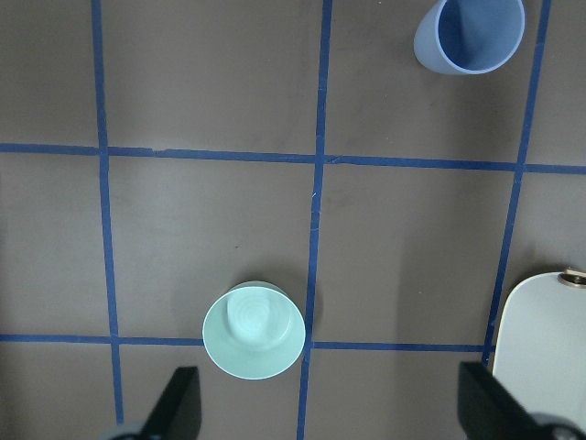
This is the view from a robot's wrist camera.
**Tell me the distance between the camera and the mint-green bowl at pixel [254, 331]. Report lengths in meters.**
0.537 m

**Next, the distance between pixel [509, 315] and the mint-green bowl at pixel [254, 331]. Report lengths in meters.**
0.321 m

**Estimate the camera's range to pixel [374, 296]. Report lengths in meters.**
0.531 m

**Length of the straight line joining pixel [25, 404] and pixel [311, 177] (meters)?**
0.480 m

**camera to pixel [155, 205] distance pls
Report lengths in meters.**
0.494 m

**depth of pixel [311, 177]
Report lengths in meters.**
0.491 m

**I'd like the distance from the camera to pixel [321, 335]. Report lengths in meters.**
0.543 m

